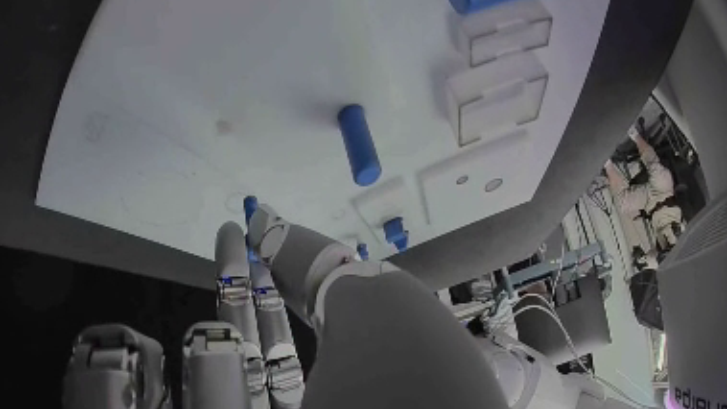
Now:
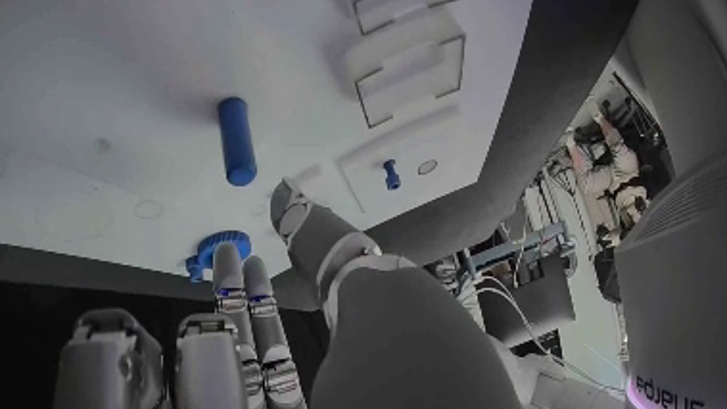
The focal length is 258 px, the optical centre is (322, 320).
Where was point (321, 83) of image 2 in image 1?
[422, 101]
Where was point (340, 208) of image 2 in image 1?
[409, 219]
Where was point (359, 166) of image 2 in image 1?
[438, 179]
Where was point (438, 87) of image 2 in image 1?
[519, 116]
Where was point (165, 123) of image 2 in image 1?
[280, 116]
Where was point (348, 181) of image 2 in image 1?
[423, 193]
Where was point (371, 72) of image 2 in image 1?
[473, 99]
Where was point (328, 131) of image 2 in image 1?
[418, 145]
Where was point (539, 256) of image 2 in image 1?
[576, 277]
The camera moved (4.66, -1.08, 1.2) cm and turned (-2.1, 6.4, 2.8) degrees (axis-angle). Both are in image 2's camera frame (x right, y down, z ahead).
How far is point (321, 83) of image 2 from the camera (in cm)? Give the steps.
Match in image 1: (422, 101)
Lens distortion: too large to triangulate
Depth: about 13.4 cm
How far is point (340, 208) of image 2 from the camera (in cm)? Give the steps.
Match in image 1: (409, 219)
Lens distortion: too large to triangulate
Depth: about 27.9 cm
